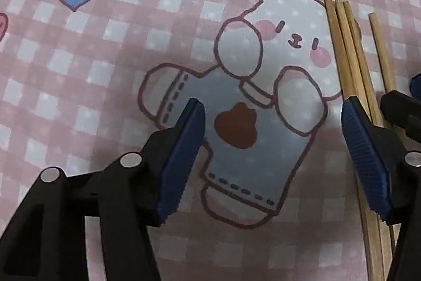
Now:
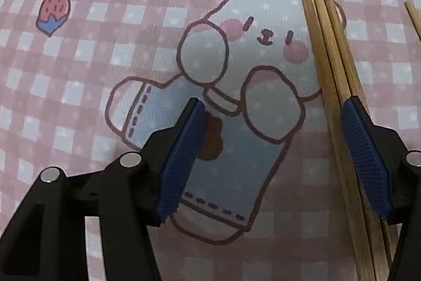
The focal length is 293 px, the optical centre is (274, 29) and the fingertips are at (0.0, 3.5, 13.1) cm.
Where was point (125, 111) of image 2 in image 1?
[160, 96]
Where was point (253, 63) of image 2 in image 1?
[284, 63]
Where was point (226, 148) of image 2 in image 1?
[260, 137]
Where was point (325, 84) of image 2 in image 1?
[346, 87]
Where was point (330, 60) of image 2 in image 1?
[350, 67]
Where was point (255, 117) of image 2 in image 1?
[285, 111]
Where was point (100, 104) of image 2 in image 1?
[132, 87]
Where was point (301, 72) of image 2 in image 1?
[325, 75]
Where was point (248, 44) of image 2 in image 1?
[280, 45]
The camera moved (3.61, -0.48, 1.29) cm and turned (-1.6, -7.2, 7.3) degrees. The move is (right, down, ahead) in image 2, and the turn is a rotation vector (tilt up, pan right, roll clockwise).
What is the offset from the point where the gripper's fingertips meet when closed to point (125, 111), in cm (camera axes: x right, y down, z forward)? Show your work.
Match in image 1: (160, 96)
Lens distortion: too large to triangulate
Estimated depth ~ 11.8 cm
Right of the camera ~ -6.8 cm
Down from the camera ~ 3.7 cm
Offset = (right, down, depth) - fingertips = (-6.8, 3.7, 11.8) - (0.0, 3.5, 13.1) = (-6.8, 0.2, -1.3) cm
Between the fingers? no
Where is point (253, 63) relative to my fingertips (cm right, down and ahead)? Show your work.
Match in image 1: (284, 63)
Lens distortion: small
With the camera's turn undone = (284, 63) rotated by (1.6, 7.2, -7.3) degrees = (325, 51)
Disparity in x = 325 - 253 = 72 px
Pixels from centre = 325 - 274 = 51 px
Depth = (focal length * move right - pixels from centre * move ahead) / disparity = (293 * 3.61 - 51 * 1.29) / 72 = (1057.73 - 65.79) / 72 = 991.94 / 72 = 13.8 cm
Right of the camera = (x - centre x) * depth / focal length = (253 - 274) * 13.8 / 293 = -1.0 cm
Down from the camera = (y - centre y) * depth / focal length = (63 - 29) * 13.8 / 293 = 1.6 cm
Offset = (right, down, depth) - fingertips = (-1.0, 1.6, 13.8) - (0.0, 3.5, 13.1) = (-1.0, -1.9, 0.7) cm
Between the fingers? maybe
